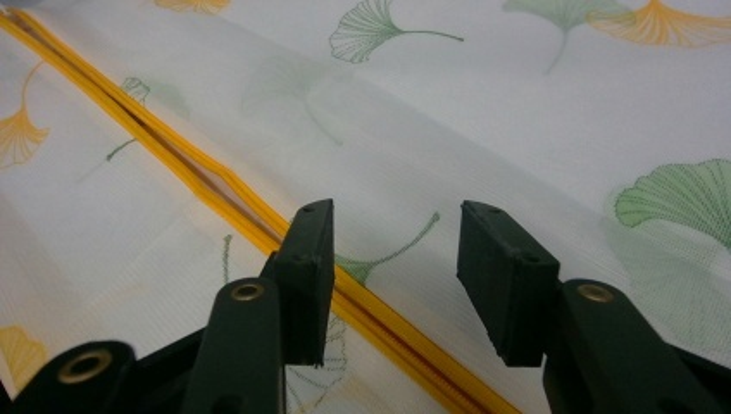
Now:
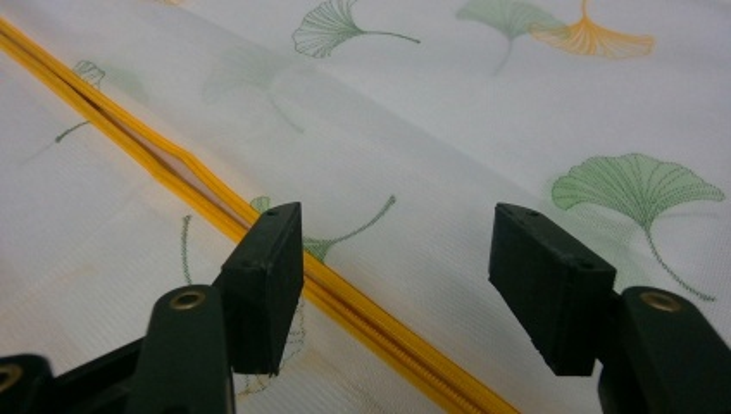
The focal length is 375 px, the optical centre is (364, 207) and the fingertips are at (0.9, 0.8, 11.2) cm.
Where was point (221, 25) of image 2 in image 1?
[258, 32]
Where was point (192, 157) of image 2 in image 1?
[231, 173]
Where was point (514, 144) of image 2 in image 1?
[571, 151]
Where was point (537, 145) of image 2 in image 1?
[597, 153]
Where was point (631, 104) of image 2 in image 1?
[714, 100]
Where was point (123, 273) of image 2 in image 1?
[170, 293]
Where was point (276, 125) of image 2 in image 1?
[314, 137]
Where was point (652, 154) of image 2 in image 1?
out of view
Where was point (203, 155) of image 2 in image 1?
[243, 171]
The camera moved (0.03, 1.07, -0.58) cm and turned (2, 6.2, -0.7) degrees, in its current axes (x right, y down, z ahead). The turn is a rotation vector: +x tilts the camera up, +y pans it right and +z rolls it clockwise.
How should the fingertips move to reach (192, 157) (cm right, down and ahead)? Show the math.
Same point in image 1: (231, 173)
Lens distortion: small
Without the rotation = (231, 173) rotated by (-2, -6.2, 0.7) degrees = (184, 183)
Parallax in y = 183 - 157 = 26 px
Pixels from centre = 183 - 207 = -24 px
Depth = (focal length * move down - pixels from centre * move ahead) / parallax = (375 * 1.07 - (-24) * (-0.58)) / 26 = (401.25 - 13.92) / 26 = 387.33 / 26 = 14.9 cm
Right of the camera = (x - centre x) * depth / focal length = (192 - 364) * 14.9 / 375 = -6.8 cm
Down from the camera = (y - centre y) * depth / focal length = (157 - 207) * 14.9 / 375 = -2.0 cm
Offset = (right, down, depth) - fingertips = (-6.8, -2.0, 14.9) - (0.9, 0.8, 11.2) = (-7.7, -2.8, 3.7) cm
Between the fingers? no
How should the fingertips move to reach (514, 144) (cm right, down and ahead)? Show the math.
Same point in image 1: (571, 151)
Lens distortion: small
Without the rotation = (571, 151) rotated by (-2, -6.2, 0.7) degrees = (521, 169)
Parallax in y = 169 - 144 = 25 px
Pixels from centre = 169 - 207 = -38 px
Depth = (focal length * move down - pixels from centre * move ahead) / parallax = (375 * 1.07 - (-38) * (-0.58)) / 25 = (401.25 - 22.04) / 25 = 379.21 / 25 = 15.2 cm
Right of the camera = (x - centre x) * depth / focal length = (514 - 364) * 15.2 / 375 = 6.1 cm
Down from the camera = (y - centre y) * depth / focal length = (144 - 207) * 15.2 / 375 = -2.6 cm
Offset = (right, down, depth) - fingertips = (6.1, -2.6, 15.2) - (0.9, 0.8, 11.2) = (5.2, -3.4, 4.0) cm
Between the fingers? no
